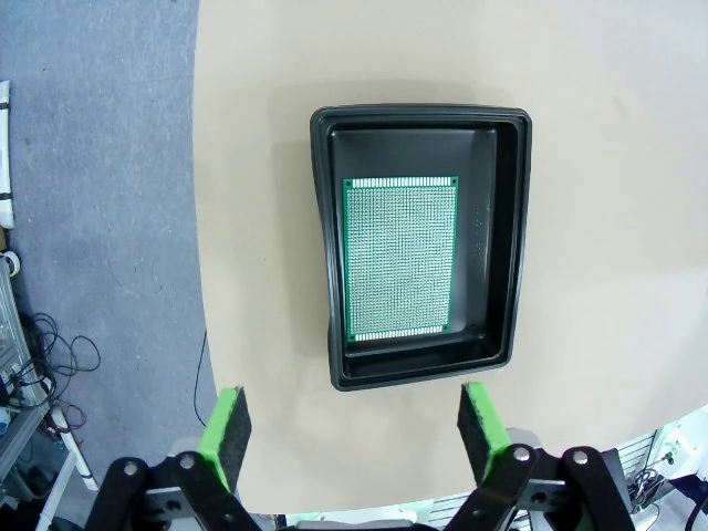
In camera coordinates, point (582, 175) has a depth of 0.281 m.
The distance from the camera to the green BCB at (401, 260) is 0.277 m.
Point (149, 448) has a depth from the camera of 1.347 m.
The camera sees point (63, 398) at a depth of 1.221 m.
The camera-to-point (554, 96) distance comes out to 0.256 m.
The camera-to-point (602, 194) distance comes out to 0.290 m.
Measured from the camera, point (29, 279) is 1.051 m away.
